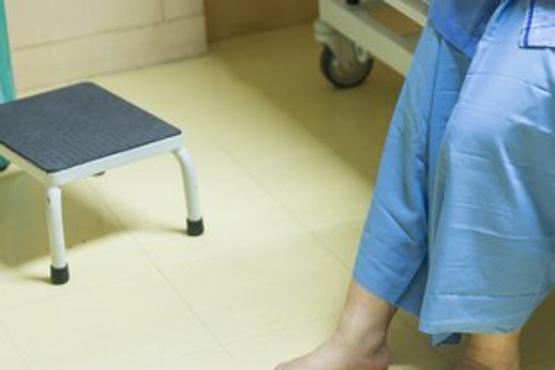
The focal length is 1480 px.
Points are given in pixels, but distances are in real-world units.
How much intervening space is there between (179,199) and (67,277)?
1.23ft

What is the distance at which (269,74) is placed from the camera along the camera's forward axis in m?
3.55

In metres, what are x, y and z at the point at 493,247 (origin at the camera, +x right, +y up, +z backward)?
(0.31, -0.09, -2.14)

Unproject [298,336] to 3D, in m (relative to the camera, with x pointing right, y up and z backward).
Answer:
(0.03, -0.25, -2.46)

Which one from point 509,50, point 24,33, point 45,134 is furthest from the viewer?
point 24,33

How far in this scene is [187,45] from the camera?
12.0 ft

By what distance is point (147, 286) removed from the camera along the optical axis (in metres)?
2.65

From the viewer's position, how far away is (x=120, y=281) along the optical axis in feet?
8.76

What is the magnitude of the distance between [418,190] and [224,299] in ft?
1.61

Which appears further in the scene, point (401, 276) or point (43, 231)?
point (43, 231)

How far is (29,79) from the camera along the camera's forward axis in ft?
11.5

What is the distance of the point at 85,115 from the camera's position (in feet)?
9.15

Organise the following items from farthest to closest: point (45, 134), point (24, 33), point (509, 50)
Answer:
point (24, 33) → point (45, 134) → point (509, 50)

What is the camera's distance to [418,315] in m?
2.34

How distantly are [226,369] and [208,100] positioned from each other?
114 cm

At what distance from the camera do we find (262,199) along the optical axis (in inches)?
116

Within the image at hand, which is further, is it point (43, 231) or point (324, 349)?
point (43, 231)

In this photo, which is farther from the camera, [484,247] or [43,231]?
[43,231]

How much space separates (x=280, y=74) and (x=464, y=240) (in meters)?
1.47

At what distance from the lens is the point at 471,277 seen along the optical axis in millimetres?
2152

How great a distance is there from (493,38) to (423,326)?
17.3 inches

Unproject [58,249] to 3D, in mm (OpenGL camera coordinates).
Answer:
(-382, -112, -2624)

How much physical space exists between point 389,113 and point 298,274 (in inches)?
29.4
